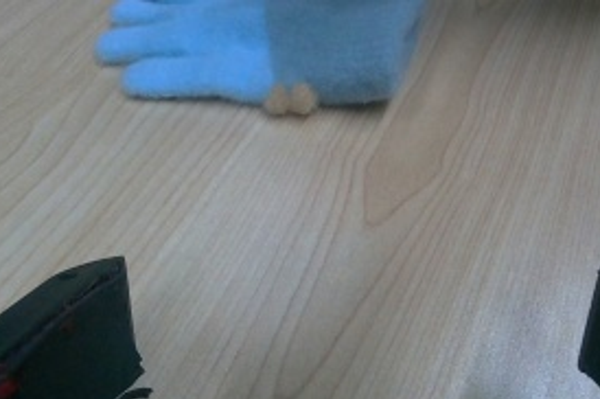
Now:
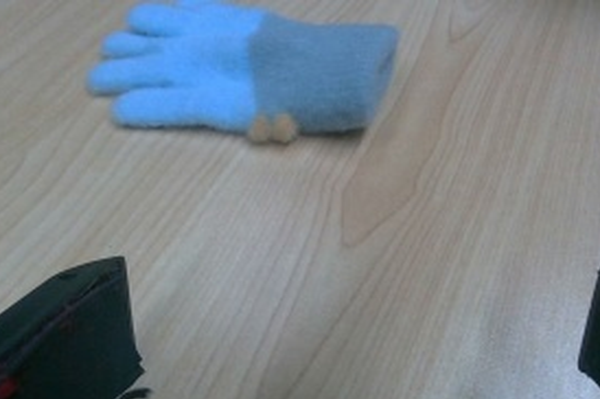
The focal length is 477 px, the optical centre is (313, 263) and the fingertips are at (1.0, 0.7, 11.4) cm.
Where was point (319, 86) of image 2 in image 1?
[341, 55]
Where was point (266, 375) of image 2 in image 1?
[286, 359]
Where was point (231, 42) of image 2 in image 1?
[246, 8]
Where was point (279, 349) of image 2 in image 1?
[299, 332]
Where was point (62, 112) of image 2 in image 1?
[70, 82]
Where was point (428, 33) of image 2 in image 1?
[453, 1]
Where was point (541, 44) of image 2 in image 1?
[575, 13]
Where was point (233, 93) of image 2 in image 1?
[248, 62]
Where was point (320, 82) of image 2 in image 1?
[342, 50]
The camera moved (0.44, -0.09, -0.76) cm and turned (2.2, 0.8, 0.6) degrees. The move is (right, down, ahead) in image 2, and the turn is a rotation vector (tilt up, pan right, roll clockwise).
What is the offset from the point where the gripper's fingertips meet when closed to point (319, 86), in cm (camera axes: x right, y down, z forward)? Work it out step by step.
In image 1: (341, 55)
Lens distortion: small
Without the rotation = (341, 55) rotated by (-2.2, -0.8, -0.6) degrees = (332, 76)
Disparity in x = 332 - 319 = 13 px
Pixels from centre = 332 - 313 = 19 px
Depth = (focal length × move right - pixels from centre × move ahead) / disparity = (477 × 0.44 - 19 × (-0.76)) / 13 = (209.88 - (-14.44)) / 13 = 224.32 / 13 = 17.3 cm
Right of the camera = (x - centre x) × depth / focal length = (319 - 313) × 17.3 / 477 = 0.2 cm
Down from the camera = (y - centre y) × depth / focal length = (86 - 263) × 17.3 / 477 = -6.4 cm
From the fingertips = (right, down, depth) - fingertips = (0.2, -6.4, 17.3) - (1.0, 0.7, 11.4) = (-0.8, -7.1, 5.9) cm
Would the fingertips close on that exact spot? no
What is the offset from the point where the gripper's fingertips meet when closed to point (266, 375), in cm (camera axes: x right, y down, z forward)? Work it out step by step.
In image 1: (286, 359)
Lens distortion: small
Without the rotation = (286, 359) rotated by (-2.2, -0.8, -0.6) degrees = (280, 379)
Disparity in x = 280 - 266 = 14 px
Pixels from centre = 280 - 313 = -33 px
Depth = (focal length × move right - pixels from centre × move ahead) / disparity = (477 × 0.44 - (-33) × (-0.76)) / 14 = (209.88 - 25.08) / 14 = 184.8 / 14 = 13.2 cm
Right of the camera = (x - centre x) × depth / focal length = (266 - 313) × 13.2 / 477 = -1.3 cm
Down from the camera = (y - centre y) × depth / focal length = (375 - 263) × 13.2 / 477 = 3.1 cm
From the fingertips = (right, down, depth) - fingertips = (-1.3, 3.1, 13.2) - (1.0, 0.7, 11.4) = (-2.3, 2.4, 1.8) cm
Would the fingertips close on that exact spot? no
